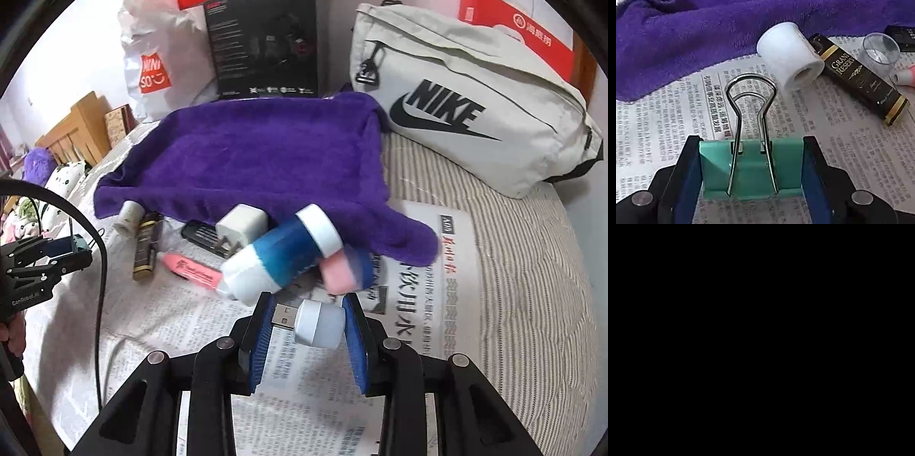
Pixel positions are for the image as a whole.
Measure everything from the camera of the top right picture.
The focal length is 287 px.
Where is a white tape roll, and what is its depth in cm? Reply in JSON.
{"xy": [791, 54], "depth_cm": 15.7}
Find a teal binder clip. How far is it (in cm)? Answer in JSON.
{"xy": [750, 168], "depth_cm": 10.6}
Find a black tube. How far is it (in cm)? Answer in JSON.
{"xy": [862, 75], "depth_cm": 17.0}
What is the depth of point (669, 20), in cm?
15.0
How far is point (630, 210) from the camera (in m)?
0.066
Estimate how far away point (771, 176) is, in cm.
10.5
